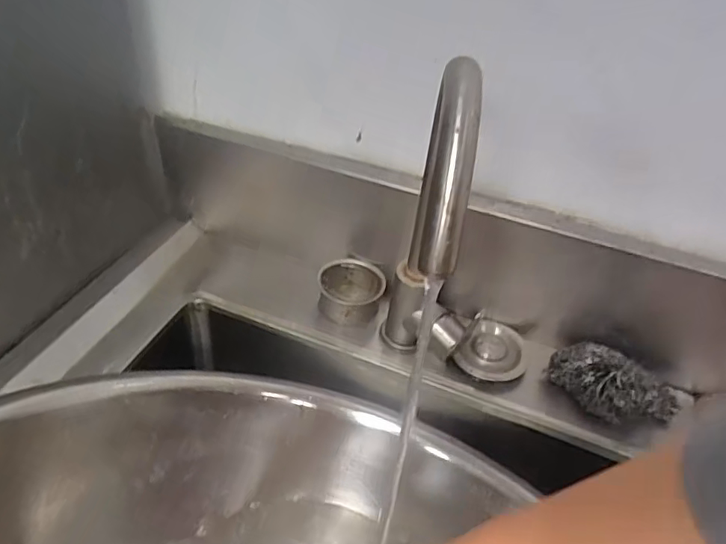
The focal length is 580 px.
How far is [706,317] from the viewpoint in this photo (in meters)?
0.58

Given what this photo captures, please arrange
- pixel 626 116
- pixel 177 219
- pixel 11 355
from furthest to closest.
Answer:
pixel 177 219
pixel 11 355
pixel 626 116

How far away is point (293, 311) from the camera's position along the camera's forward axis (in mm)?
733

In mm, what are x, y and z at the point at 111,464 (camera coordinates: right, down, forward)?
(-242, 185, 542)

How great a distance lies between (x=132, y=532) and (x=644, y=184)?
606 millimetres

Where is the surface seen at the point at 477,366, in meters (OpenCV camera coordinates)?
(0.121, 0.100, 0.608)

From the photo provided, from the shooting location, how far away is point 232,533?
23.89 inches

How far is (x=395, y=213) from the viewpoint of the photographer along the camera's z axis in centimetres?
62.8

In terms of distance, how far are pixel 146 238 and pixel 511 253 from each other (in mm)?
435

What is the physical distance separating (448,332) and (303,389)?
0.577ft

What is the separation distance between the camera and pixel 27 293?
0.56 m

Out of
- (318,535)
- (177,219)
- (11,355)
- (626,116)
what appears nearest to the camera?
(626,116)

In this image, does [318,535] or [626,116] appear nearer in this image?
[626,116]

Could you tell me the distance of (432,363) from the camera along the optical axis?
0.60 m

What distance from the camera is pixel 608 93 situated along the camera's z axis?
457mm

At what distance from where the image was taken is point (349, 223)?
654mm

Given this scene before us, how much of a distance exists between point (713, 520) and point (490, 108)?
0.36 meters

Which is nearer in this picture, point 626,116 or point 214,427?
point 626,116

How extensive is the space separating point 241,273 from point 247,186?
115 mm

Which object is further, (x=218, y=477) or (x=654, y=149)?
(x=218, y=477)

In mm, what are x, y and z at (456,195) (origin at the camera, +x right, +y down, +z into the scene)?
(51, -42, 318)

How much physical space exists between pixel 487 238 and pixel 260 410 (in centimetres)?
30.3

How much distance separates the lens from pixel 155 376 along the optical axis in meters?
0.58
